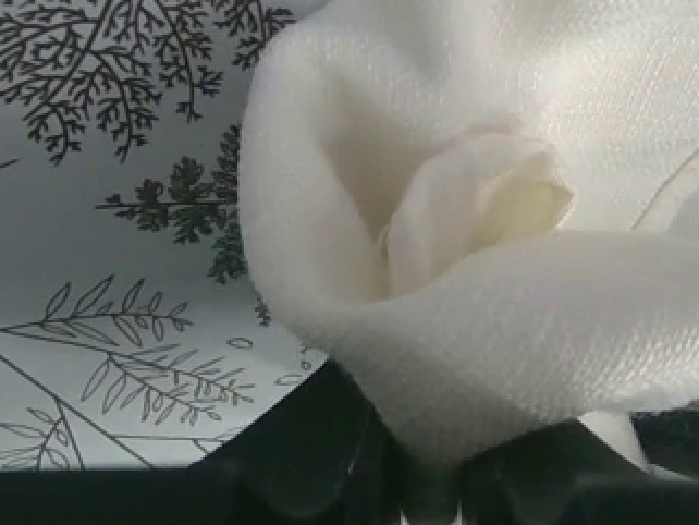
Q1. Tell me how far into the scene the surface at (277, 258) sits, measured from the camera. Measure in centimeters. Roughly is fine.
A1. 11cm

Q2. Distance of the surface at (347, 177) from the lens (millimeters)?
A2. 122mm

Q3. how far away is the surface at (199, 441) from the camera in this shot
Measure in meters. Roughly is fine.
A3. 0.17m

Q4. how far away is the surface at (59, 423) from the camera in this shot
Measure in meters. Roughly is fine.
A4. 0.15m

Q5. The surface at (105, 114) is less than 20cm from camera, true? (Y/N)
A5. Y

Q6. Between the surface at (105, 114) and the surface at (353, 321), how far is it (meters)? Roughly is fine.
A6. 0.04m

